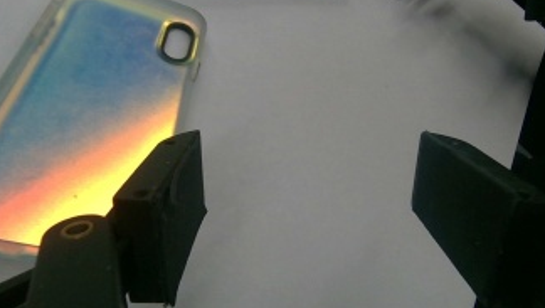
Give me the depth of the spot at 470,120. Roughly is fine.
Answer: The depth is 29 cm.
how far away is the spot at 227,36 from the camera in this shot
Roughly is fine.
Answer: 22 cm, roughly.
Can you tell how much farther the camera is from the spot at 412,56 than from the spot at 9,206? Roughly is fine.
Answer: The spot at 412,56 sits 18 cm further back.
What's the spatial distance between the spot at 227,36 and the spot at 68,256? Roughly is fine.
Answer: My estimate is 18 cm.
